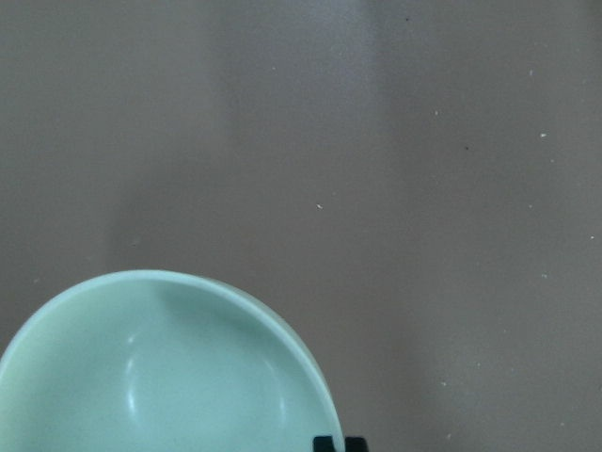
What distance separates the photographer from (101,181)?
0.290 meters

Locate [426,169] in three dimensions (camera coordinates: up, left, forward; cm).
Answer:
(3.3, -7.4, 26.0)

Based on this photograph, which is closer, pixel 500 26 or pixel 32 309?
pixel 500 26

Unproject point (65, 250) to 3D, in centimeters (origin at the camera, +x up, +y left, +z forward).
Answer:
(-1.8, 16.0, 29.4)

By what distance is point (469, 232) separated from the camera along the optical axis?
25.6 cm

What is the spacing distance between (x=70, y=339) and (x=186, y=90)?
167mm

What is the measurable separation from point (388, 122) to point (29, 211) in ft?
0.811

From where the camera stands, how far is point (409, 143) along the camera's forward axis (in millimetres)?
261

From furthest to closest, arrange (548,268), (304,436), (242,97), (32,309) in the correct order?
(32,309) > (242,97) > (548,268) > (304,436)

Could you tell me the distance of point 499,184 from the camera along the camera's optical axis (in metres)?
0.254

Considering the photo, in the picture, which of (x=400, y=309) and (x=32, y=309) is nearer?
(x=400, y=309)

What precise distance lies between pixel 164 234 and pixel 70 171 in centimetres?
7.9

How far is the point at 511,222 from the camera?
253 millimetres

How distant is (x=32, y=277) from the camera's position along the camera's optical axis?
0.978ft

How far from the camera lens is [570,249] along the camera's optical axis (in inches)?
9.78

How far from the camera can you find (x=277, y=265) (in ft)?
0.896

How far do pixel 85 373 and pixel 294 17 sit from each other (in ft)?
0.752

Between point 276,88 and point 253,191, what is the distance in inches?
2.61

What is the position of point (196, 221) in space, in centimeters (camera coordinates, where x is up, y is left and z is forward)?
(0.2, 6.8, 28.1)

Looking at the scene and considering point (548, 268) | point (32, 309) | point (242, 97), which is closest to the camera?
point (548, 268)

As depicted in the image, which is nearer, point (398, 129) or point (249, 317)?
point (249, 317)

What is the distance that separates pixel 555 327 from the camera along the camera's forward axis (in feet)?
0.819

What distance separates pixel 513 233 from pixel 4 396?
265 millimetres
